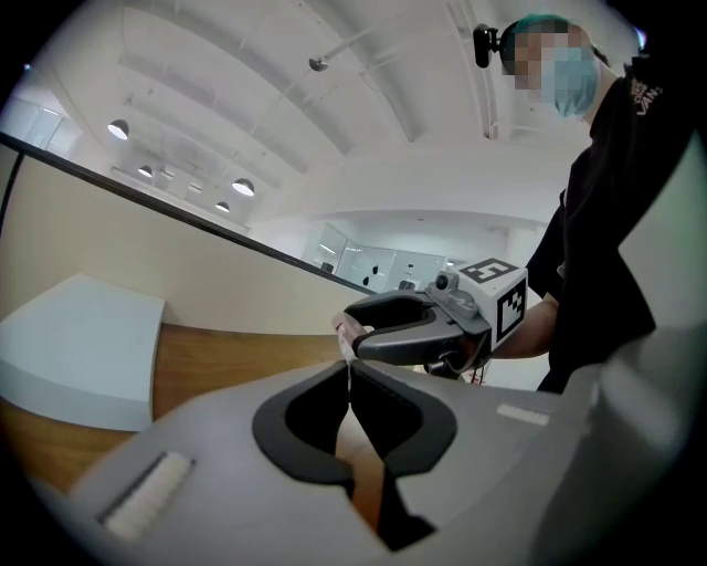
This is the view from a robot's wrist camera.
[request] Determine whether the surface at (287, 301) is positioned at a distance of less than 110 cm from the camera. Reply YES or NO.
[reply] YES
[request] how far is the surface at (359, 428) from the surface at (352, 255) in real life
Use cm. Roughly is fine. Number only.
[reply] 457
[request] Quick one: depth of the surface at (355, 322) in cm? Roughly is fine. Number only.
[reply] 16
